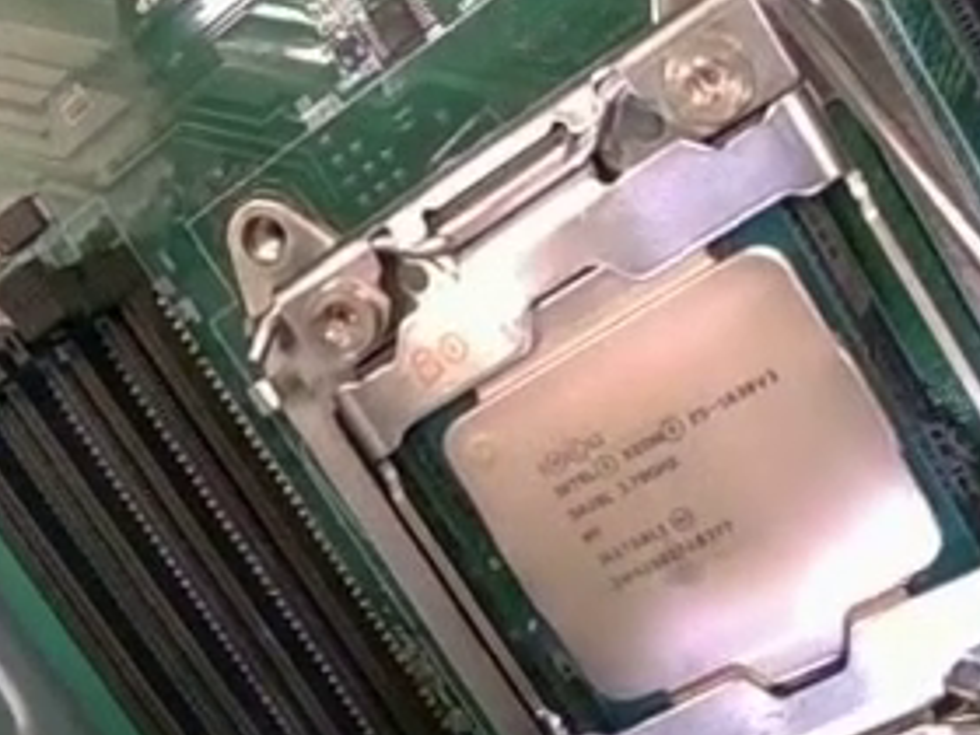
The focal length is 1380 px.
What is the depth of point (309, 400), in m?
0.16
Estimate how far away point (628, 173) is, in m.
0.14
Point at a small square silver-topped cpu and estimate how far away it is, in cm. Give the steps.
Pixel: (694, 491)
Edge pixels: (594, 327), (811, 667)
Size in pixels = √((811 - 594)² + (667 - 327)²) = 403 px
Actual size ≈ 4.4 cm
Distance from the camera = focal length × actual size / size in pixels = 1380 × 4.4 / 403 = 15.1 cm
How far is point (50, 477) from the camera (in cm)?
17.6
